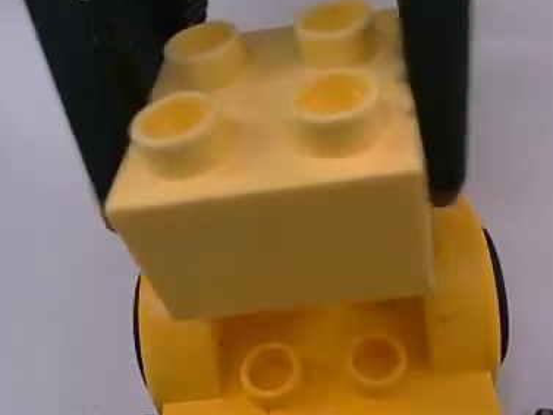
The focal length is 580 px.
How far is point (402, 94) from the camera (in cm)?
6.5
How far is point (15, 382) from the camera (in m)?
0.118
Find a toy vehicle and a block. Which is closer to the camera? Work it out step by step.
Toy vehicle: pixel (321, 332), depth ≈ 9.1 cm
Block: pixel (270, 191), depth ≈ 5.8 cm
Comparison: 5.8 < 9.1
Closer: block
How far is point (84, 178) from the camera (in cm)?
15.2
